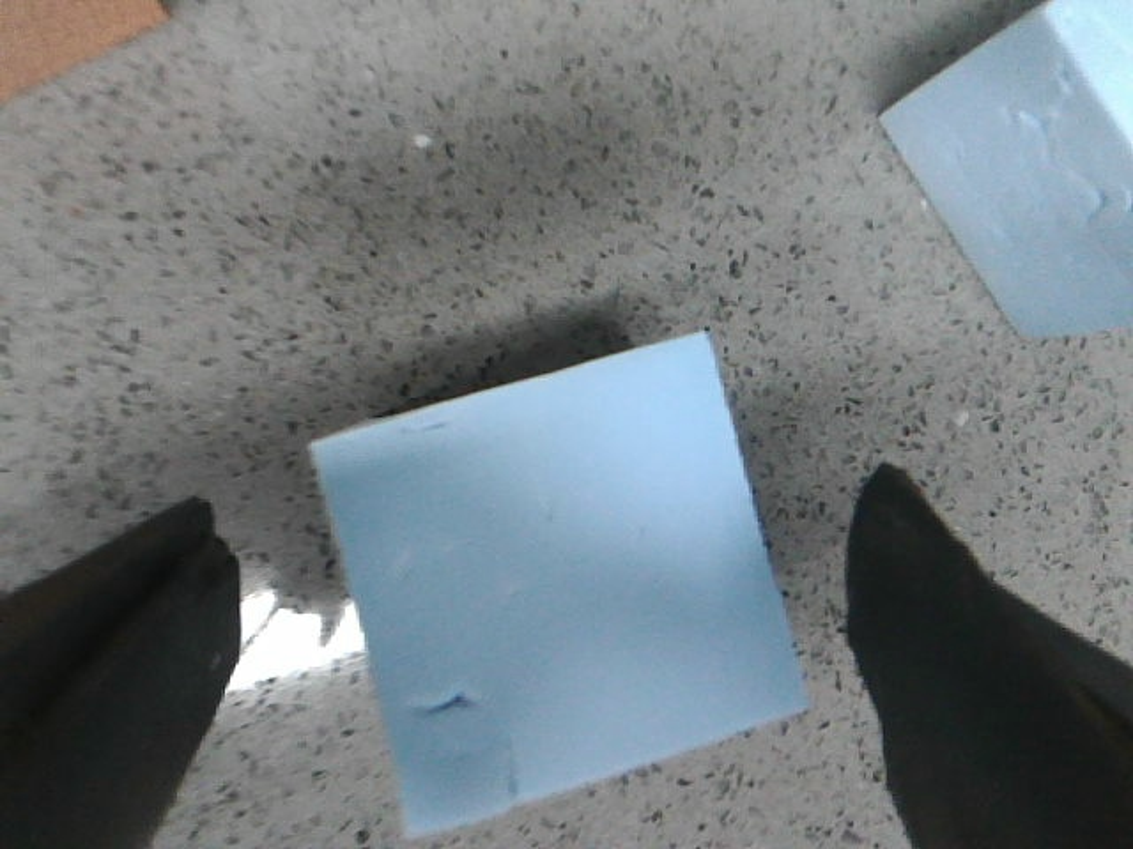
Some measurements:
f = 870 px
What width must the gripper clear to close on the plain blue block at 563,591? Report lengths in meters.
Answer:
The width across the plain blue block at 563,591 works out to 0.059 m.
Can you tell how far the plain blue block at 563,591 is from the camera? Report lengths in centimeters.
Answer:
The range from the camera to the plain blue block at 563,591 is 12.6 cm.
